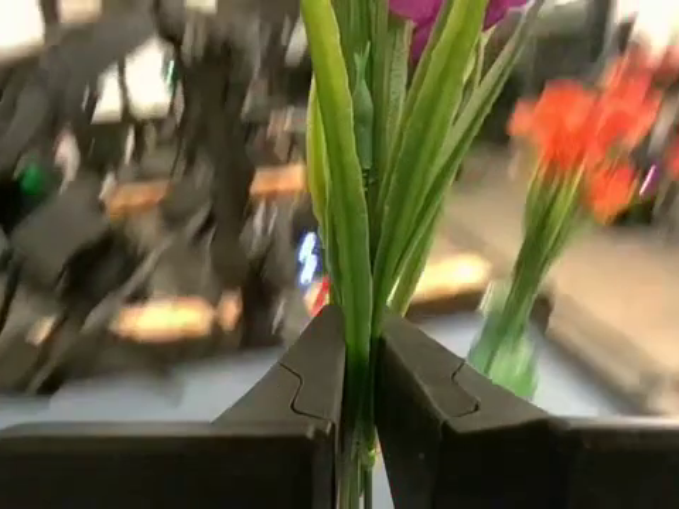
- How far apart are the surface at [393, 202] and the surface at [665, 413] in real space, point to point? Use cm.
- 50.3 centimetres.
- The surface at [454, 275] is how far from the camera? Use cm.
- 77.8 centimetres.
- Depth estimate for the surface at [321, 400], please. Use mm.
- 63 millimetres.
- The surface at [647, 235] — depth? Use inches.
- 124.6 inches.
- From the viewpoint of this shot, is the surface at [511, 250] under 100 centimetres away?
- No.
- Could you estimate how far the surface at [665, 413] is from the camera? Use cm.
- 46.2 centimetres.
